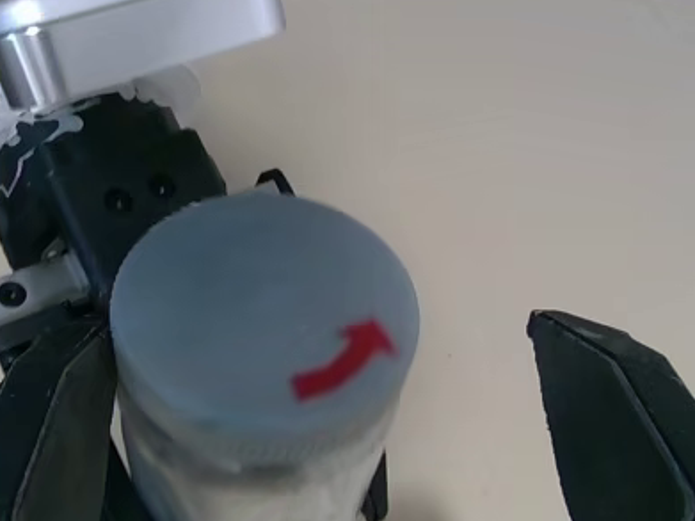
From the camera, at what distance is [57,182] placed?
0.14m

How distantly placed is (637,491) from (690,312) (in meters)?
0.31

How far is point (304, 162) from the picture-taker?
379 mm

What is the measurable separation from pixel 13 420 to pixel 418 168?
12.84 inches

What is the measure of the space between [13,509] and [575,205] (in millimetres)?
366

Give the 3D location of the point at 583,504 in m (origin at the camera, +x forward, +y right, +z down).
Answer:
(0.105, 0.034, 0.036)

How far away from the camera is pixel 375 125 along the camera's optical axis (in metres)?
0.41

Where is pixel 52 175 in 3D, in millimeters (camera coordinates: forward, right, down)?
(136, -59, -17)

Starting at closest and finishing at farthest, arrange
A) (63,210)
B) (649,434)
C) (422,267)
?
(649,434)
(63,210)
(422,267)

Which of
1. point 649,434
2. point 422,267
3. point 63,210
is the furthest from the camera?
point 422,267

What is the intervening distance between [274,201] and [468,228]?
0.864ft

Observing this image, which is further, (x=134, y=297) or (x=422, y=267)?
(x=422, y=267)

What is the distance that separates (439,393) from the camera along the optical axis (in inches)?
12.38

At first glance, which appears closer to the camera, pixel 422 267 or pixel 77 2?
pixel 77 2

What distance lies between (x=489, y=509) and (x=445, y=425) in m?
0.04

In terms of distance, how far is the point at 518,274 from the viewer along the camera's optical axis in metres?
0.36

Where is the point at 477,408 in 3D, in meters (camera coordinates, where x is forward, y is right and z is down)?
(0.313, 0.056, 0.065)

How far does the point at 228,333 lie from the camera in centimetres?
10.4

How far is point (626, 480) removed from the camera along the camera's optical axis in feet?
0.30

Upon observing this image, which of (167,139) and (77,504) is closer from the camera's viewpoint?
(77,504)

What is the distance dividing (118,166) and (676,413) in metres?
0.11

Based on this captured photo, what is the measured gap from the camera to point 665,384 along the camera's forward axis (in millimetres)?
97

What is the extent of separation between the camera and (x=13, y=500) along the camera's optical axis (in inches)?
2.90
